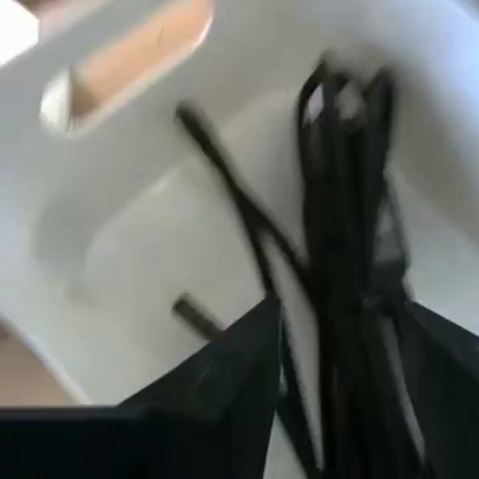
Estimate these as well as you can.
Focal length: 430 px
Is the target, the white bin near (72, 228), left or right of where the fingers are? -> Left.
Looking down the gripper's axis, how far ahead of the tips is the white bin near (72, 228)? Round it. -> Approx. 5 cm.
